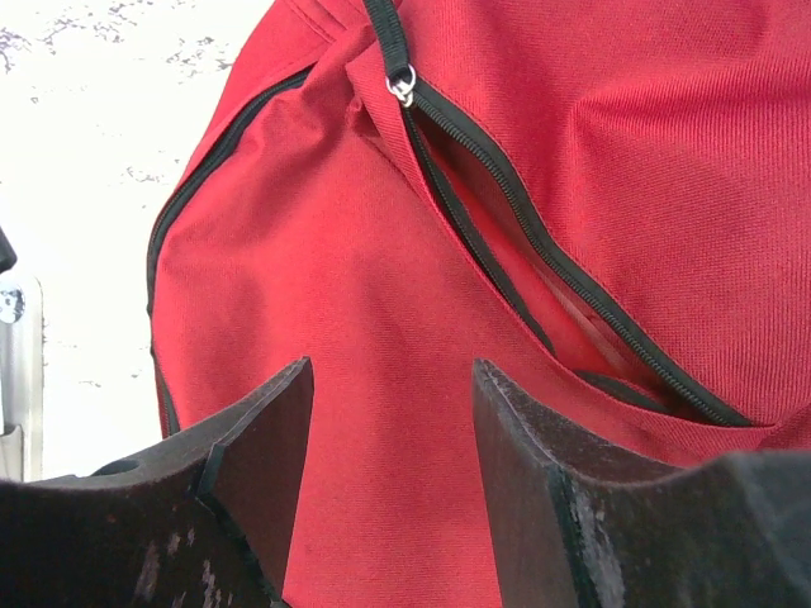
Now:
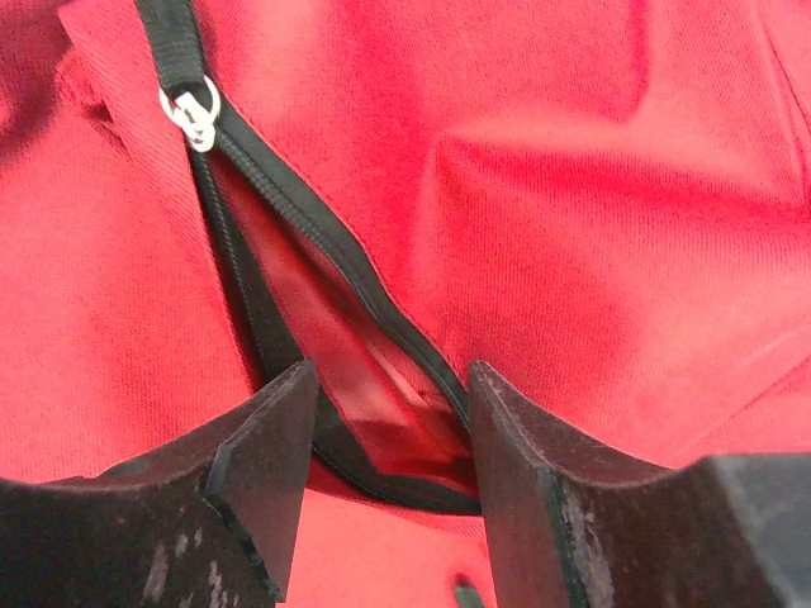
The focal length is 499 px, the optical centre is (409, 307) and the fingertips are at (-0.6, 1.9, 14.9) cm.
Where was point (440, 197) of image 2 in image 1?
[577, 142]
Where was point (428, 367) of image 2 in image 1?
[579, 288]
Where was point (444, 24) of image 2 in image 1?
[559, 17]
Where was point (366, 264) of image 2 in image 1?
[511, 176]
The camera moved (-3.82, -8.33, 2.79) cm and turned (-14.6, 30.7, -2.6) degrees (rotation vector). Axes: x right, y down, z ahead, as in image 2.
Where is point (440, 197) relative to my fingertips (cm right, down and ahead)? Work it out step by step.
Match in image 1: (577, 142)
Lens distortion: small
Corrected for the turn = (577, 142) rotated by (14.6, -30.7, 2.6) degrees = (315, -6)
Parallax in y = -6 - 197 = -203 px
Pixels from centre = -6 - 307 = -313 px
Depth = (focal length * move down - pixels from centre * move ahead) / parallax = (499 * (-8.33) - (-313) * 2.79) / (-203) = (-4156.67 - (-873.27)) / (-203) = -3283.4 / (-203) = 16.2 cm
Right of the camera = (x - centre x) * depth / focal length = (440 - 409) * 16.2 / 499 = 1.0 cm
Down from the camera = (y - centre y) * depth / focal length = (197 - 307) * 16.2 / 499 = -3.6 cm
From the fingertips = (right, down, depth) - fingertips = (1.0, -3.6, 16.2) - (-0.6, 1.9, 14.9) = (1.6, -5.5, 1.3) cm
Between the fingers? no
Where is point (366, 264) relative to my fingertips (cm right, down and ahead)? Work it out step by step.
Match in image 1: (511, 176)
Lens distortion: small
Corrected for the turn = (511, 176) rotated by (14.6, -30.7, 2.6) degrees = (241, 15)
Parallax in y = 15 - 264 = -249 px
Pixels from centre = 15 - 307 = -292 px
Depth = (focal length * move down - pixels from centre * move ahead) / parallax = (499 * (-8.33) - (-292) * 2.79) / (-249) = (-4156.67 - (-814.68)) / (-249) = -3341.99 / (-249) = 13.4 cm
Right of the camera = (x - centre x) * depth / focal length = (366 - 409) * 13.4 / 499 = -1.2 cm
Down from the camera = (y - centre y) * depth / focal length = (264 - 307) * 13.4 / 499 = -1.2 cm
From the fingertips = (right, down, depth) - fingertips = (-1.2, -1.2, 13.4) - (-0.6, 1.9, 14.9) = (-0.6, -3.1, -1.5) cm
Between the fingers? no
